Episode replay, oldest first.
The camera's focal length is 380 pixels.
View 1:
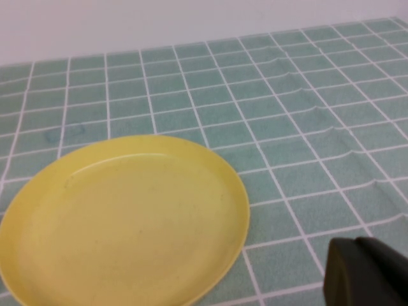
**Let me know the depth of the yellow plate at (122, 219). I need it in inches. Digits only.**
13.2

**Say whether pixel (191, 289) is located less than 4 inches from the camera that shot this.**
No.

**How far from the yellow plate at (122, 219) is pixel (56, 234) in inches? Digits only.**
2.2

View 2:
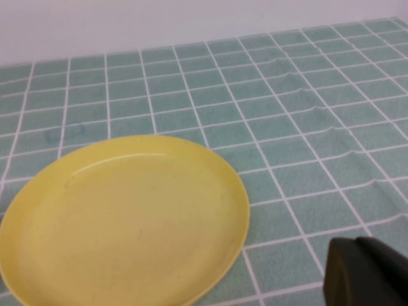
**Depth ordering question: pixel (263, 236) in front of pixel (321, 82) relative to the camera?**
Yes.

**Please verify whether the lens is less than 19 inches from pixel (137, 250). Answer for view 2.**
Yes.

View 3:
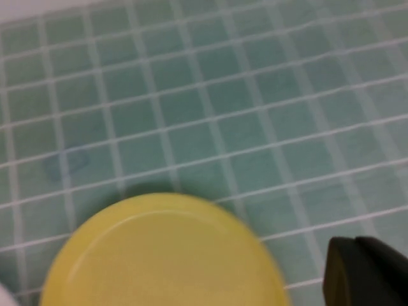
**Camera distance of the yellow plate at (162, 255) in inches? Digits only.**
13.6

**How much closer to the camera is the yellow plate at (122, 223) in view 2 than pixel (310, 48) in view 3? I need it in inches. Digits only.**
3.4

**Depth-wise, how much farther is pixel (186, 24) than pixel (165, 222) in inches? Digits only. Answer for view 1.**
10.7

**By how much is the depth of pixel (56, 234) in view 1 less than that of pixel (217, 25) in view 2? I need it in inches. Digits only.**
11.6

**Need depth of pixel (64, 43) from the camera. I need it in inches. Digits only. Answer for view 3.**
17.3

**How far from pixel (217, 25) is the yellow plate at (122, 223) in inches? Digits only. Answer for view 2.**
15.9

